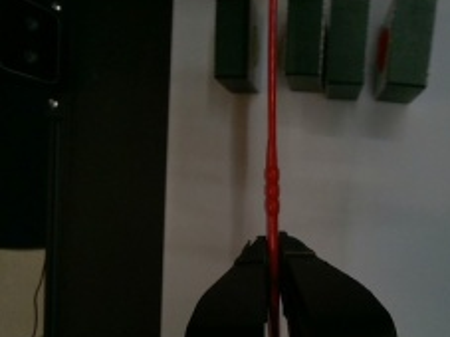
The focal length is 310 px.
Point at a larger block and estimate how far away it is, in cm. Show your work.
Location: (306, 18)
Endpoints: (288, 39), (324, 39)
Span in the image = 324 - 288 = 36 px
Real span ~ 2.0 cm
Distance from the camera = focal length * real span / span in the image = 310 * 2.0 / 36 = 17.2 cm
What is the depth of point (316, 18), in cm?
17.4
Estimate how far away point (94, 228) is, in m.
0.244
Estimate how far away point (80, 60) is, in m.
0.242
